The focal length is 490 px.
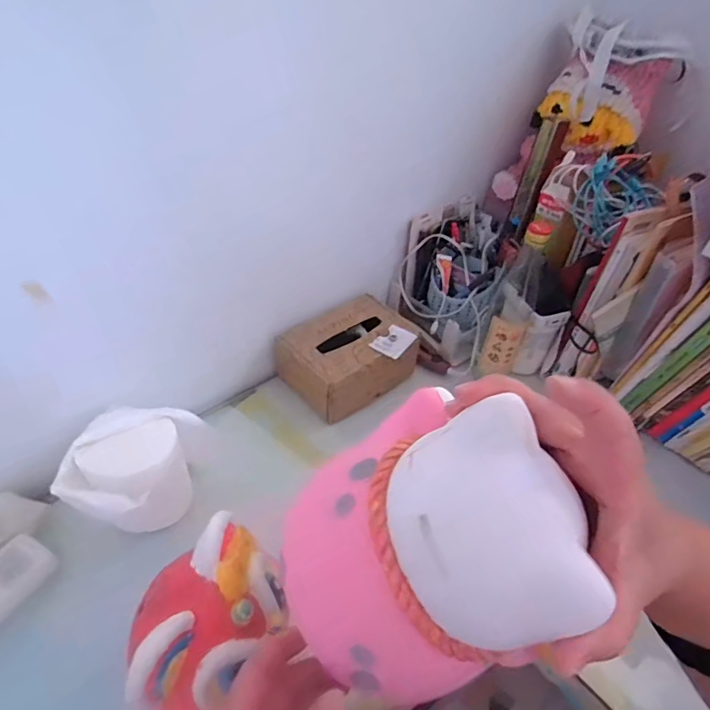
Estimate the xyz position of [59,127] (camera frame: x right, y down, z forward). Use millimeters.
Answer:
(-509, -392, 838)

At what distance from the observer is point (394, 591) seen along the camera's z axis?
242mm

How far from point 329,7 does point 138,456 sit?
1.010 metres

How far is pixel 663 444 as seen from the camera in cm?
70.5

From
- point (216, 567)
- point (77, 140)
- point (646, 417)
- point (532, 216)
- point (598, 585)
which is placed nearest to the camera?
point (598, 585)

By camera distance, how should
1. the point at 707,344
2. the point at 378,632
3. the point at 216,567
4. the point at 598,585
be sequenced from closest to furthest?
the point at 598,585 → the point at 378,632 → the point at 216,567 → the point at 707,344

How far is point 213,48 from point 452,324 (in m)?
0.761

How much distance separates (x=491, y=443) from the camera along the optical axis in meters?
0.249

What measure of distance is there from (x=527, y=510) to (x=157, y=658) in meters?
0.268

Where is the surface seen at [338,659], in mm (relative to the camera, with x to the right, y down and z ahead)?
(-9, 166, 264)

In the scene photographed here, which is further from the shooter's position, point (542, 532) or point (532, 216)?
point (532, 216)

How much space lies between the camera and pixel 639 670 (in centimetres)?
49.4

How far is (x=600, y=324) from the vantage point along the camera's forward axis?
684mm

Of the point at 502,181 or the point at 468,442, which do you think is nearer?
the point at 468,442

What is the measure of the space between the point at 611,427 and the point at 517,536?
6.8 centimetres

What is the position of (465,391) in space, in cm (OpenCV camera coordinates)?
(6.0, 2.0, 26.7)

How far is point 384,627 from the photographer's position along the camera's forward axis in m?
0.249

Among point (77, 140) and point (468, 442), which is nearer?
point (468, 442)

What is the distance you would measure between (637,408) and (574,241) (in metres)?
0.263

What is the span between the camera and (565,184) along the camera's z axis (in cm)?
72.0

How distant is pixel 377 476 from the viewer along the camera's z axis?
0.275 m

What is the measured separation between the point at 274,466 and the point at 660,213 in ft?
2.008

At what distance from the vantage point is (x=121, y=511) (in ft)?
1.579
